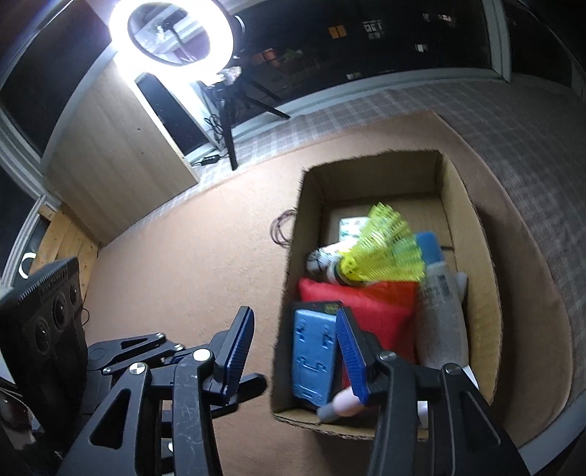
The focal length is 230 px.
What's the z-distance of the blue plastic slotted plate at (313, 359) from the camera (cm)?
About 15.1 centimetres.

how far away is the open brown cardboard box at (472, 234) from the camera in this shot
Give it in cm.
About 15.1 centimetres.

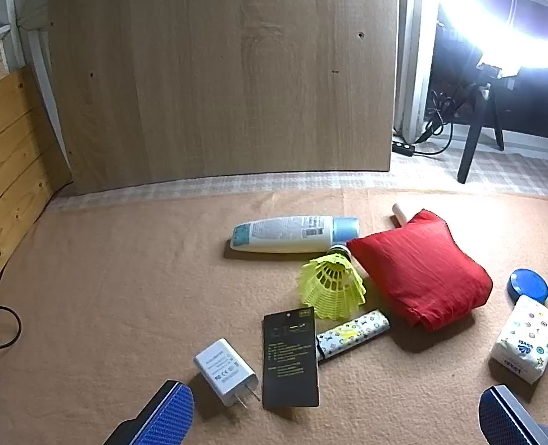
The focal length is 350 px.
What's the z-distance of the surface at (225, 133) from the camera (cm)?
About 47.8 centimetres.

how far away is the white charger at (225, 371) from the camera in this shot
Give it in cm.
About 24.6 centimetres.

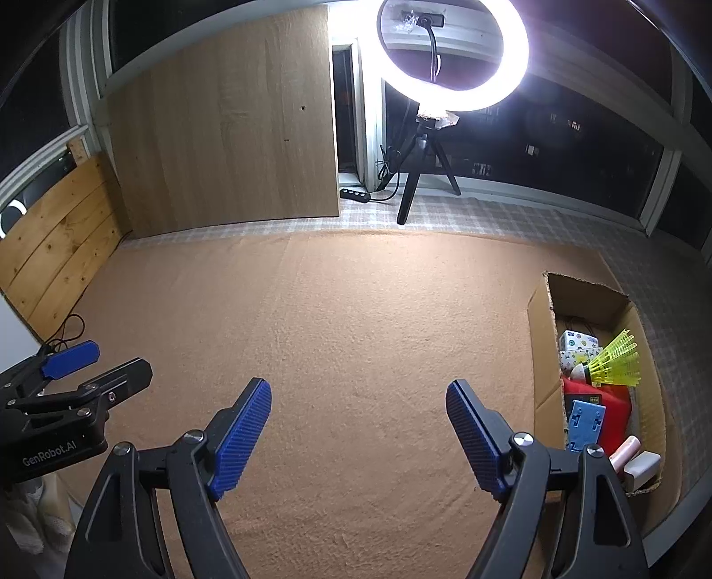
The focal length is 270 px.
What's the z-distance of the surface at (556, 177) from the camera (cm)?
About 45.0 centimetres.

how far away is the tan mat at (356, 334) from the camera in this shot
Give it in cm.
About 30.1 centimetres.

